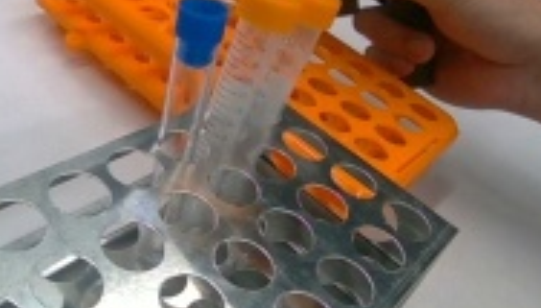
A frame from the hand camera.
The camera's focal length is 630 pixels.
Query: Estimate how far from the lens the blue-capped tube at (194, 59) is.
Result: 19.4 centimetres.
Query: Of the two, the point at (24, 18) and the point at (70, 289), which is closest to the camera?
Result: The point at (70, 289).
Query: distance from camera to the point at (116, 194)?
Result: 18.9 centimetres.
Query: Which sits closer to the camera, the point at (317, 220) or the point at (90, 130), in this frame?
Result: The point at (317, 220).
Query: Along the viewing direction, how far away is the point at (205, 211)?
Result: 19.8 centimetres.
Query: Looking at this photo, what's the depth of the point at (361, 208)?
Result: 22.8 centimetres.
